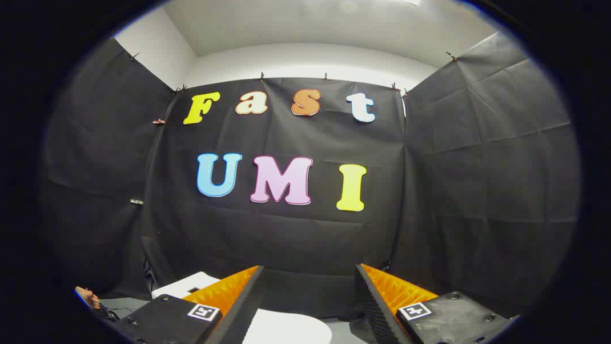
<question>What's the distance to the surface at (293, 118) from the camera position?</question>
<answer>around 121.2 cm</answer>
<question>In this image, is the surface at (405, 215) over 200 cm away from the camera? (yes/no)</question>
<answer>no</answer>
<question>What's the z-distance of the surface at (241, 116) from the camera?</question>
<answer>around 122.4 cm</answer>
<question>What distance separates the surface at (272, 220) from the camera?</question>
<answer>around 106.5 cm</answer>
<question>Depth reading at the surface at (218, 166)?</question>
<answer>around 115.2 cm</answer>
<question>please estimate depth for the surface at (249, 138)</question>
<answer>around 118.6 cm</answer>
